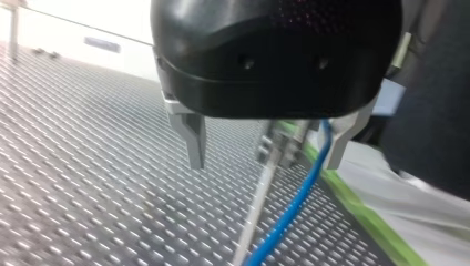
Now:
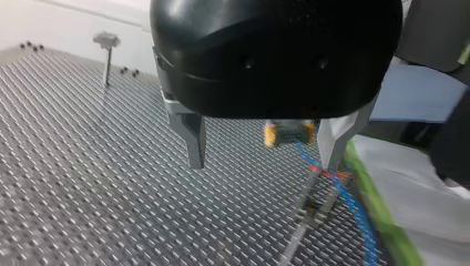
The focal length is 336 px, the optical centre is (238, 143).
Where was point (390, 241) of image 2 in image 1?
[364, 222]
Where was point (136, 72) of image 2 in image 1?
[58, 57]
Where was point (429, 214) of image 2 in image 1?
[395, 200]
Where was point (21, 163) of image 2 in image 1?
out of view
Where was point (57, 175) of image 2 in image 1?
out of view
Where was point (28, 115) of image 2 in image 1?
out of view
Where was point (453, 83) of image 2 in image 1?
[395, 87]
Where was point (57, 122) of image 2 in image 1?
out of view
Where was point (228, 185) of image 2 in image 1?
[168, 163]
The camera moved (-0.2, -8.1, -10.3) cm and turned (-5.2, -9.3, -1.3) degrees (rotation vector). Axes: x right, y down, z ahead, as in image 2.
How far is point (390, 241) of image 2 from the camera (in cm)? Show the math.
In image 1: (364, 222)
Lens distortion: small
With the camera's turn undone = (364, 222) rotated by (5.2, 9.3, 1.3) degrees = (426, 199)
Shift in y = 199 - 241 = -42 px
Pixels from centre = 199 - 143 = 56 px
Depth = (focal length * move down - pixels from centre * move ahead) / shift = (336 * (-8.1) - 56 * (-10.3)) / (-42) = (-2721.6 - (-576.8)) / (-42) = -2144.8 / (-42) = 51.1 cm
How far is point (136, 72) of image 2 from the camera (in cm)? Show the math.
In image 1: (58, 57)
Lens distortion: small
With the camera's turn undone = (58, 57) rotated by (5.2, 9.3, 1.3) degrees = (122, 28)
Shift in y = 28 - 72 = -44 px
Pixels from centre = 28 - 143 = -115 px
Depth = (focal length * move down - pixels from centre * move ahead) / shift = (336 * (-8.1) - (-115) * (-10.3)) / (-44) = (-2721.6 - 1184.5) / (-44) = -3906.1 / (-44) = 88.8 cm
